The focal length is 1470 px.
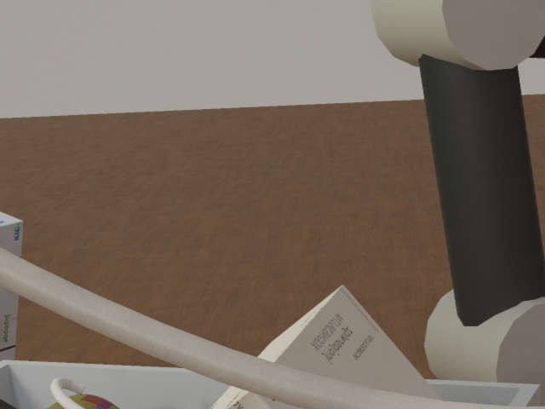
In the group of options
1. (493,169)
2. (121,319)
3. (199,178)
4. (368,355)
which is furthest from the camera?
(199,178)

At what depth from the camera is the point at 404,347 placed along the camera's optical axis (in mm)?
1769

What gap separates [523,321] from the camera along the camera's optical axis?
1.252 m

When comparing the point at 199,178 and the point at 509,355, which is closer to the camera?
the point at 509,355

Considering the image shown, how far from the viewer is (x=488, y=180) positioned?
1248 millimetres

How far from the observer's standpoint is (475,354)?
1.276 m

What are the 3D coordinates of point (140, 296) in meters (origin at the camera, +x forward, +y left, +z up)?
(2.144, 0.191, -0.133)

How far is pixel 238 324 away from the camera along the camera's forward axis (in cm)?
193.3

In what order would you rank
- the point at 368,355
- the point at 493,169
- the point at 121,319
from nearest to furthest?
the point at 121,319
the point at 368,355
the point at 493,169

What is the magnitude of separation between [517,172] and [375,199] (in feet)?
5.637

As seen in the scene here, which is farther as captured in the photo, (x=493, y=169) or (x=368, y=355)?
(x=493, y=169)

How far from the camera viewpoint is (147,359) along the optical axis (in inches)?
69.81

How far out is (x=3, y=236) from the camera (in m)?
1.332

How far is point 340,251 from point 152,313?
0.484m

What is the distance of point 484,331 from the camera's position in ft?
4.174

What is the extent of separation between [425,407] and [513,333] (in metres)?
0.839

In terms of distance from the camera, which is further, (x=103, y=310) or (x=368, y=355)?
(x=368, y=355)

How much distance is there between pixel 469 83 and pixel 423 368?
522mm

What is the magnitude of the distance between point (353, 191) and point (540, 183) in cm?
39.0

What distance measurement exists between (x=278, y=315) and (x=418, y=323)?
0.198m

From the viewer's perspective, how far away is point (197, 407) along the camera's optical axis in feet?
3.411

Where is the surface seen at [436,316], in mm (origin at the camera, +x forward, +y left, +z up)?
(1342, -149, -102)

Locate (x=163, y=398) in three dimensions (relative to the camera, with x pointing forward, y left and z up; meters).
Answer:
(1.048, 0.078, -0.138)
